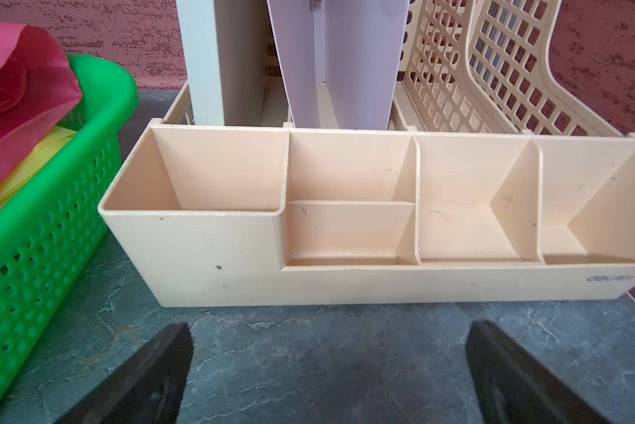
Input: State the distance between the gripper fingertips and the beige lattice file rack at (365, 233). Don't use digits.
Output: four inches
Input: Compute the lateral displacement of the basket at (21, 278) from the center of the fingertips. Don't use digits.
Output: left: six inches
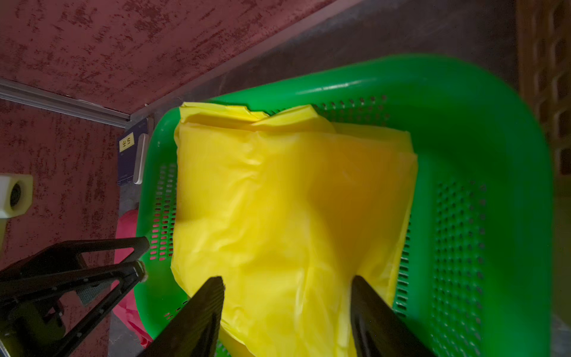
Input: State the distance between the gripper fingertips and the raincoat at (293, 200). Don't use digits.
Output: three inches
Input: Compute the lateral displacement of the basket at (494, 123) from the center of the fingertips. Don't use digits.
Output: right: four inches
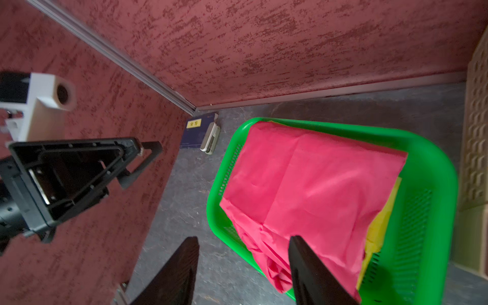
Input: State the distance between the gripper fingertips and the raincoat at (310, 189). Don't use digits.
Output: eight inches
Input: Compute the lateral displacement of the basket at (428, 197) from the center of the fingertips. Don't use digits.
Output: right: nine inches
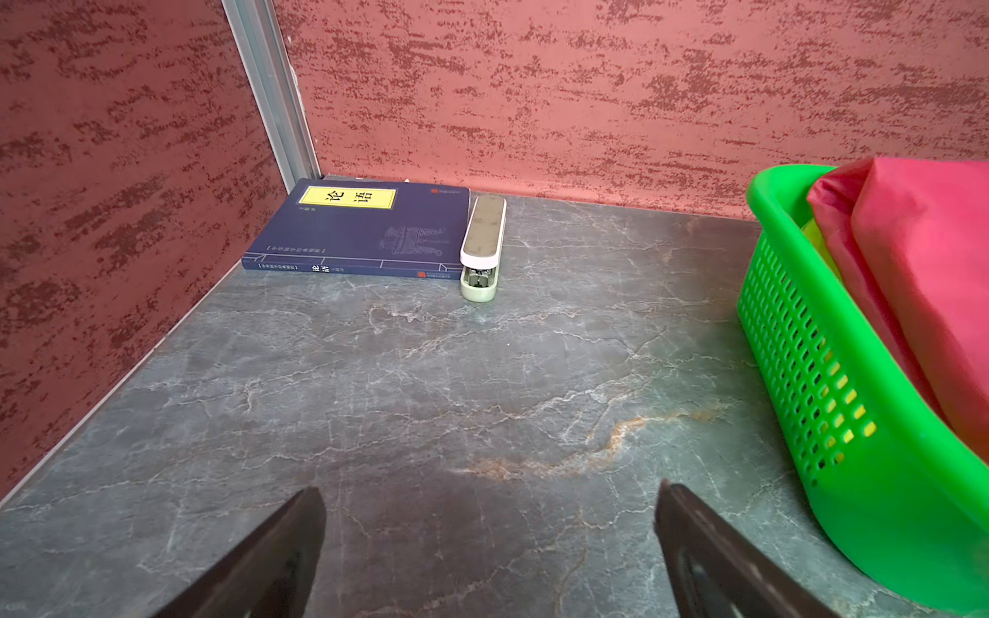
Input: State the distance between the gripper fingertips and the dark blue book at (363, 229). Don't use digits.
Output: eleven inches
